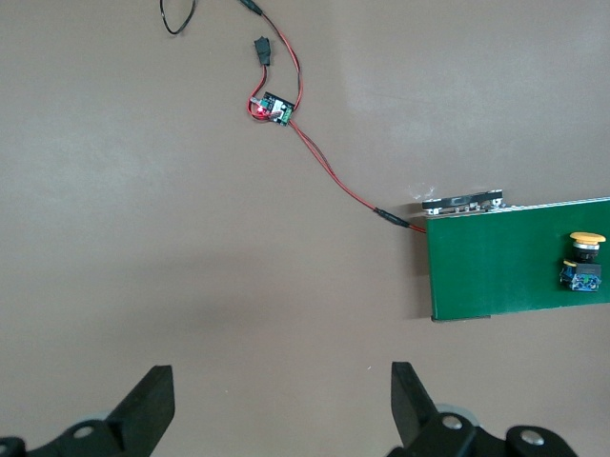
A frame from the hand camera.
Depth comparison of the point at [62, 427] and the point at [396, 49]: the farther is the point at [62, 427].
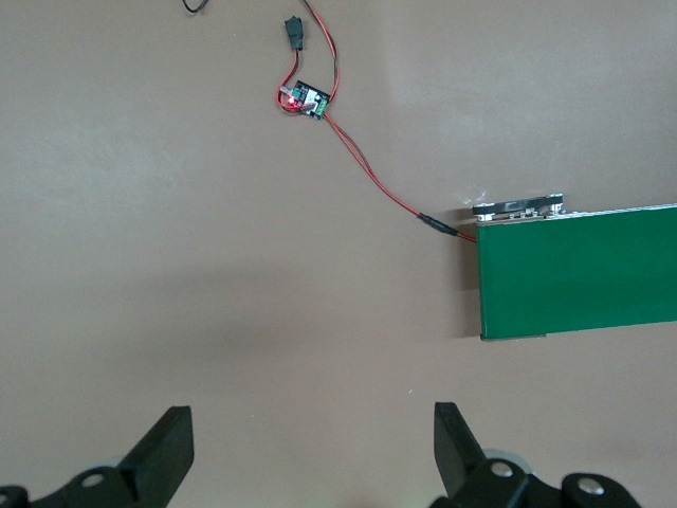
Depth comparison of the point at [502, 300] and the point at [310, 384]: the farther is the point at [310, 384].
